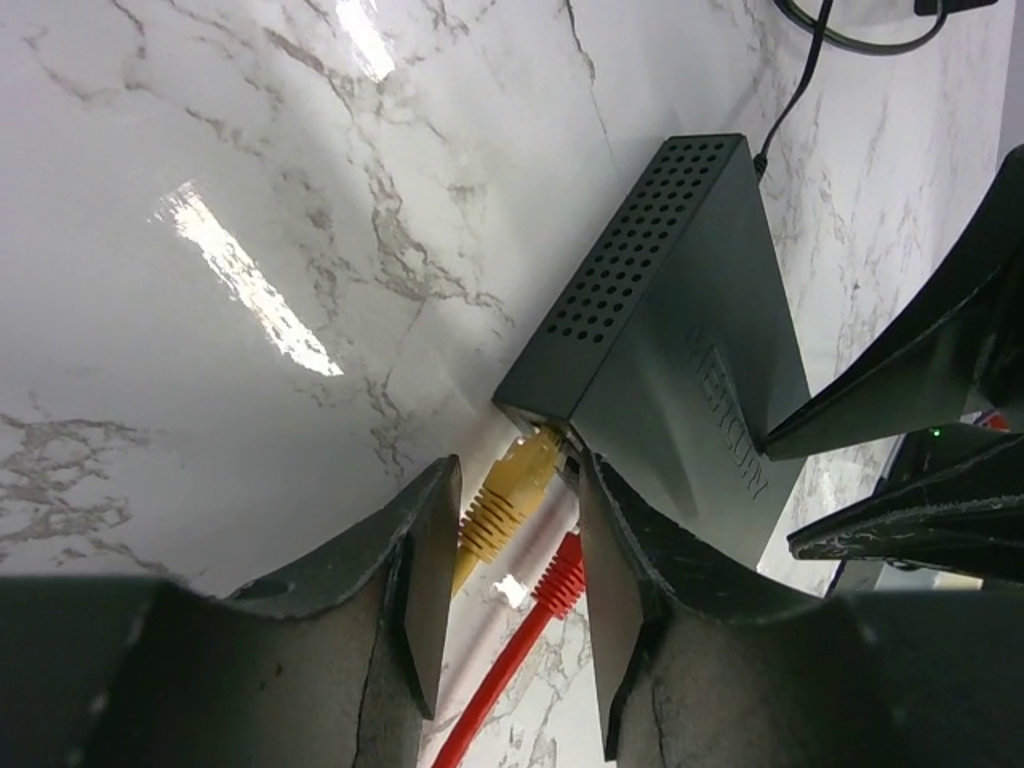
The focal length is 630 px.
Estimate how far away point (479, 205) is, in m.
0.142
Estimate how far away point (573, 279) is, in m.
0.170
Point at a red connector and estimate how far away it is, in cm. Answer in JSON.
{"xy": [560, 588], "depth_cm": 17.4}
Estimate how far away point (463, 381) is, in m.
0.151
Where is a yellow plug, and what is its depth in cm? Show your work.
Pixel: (509, 496)
Edges: (476, 497), (521, 522)
Span in the image = √((521 − 476)² + (522 − 497)²) = 51 px
Real span ≈ 1.2 cm
Depth = focal length × real span / span in the image = 630 × 1.2 / 51 = 14.8 cm
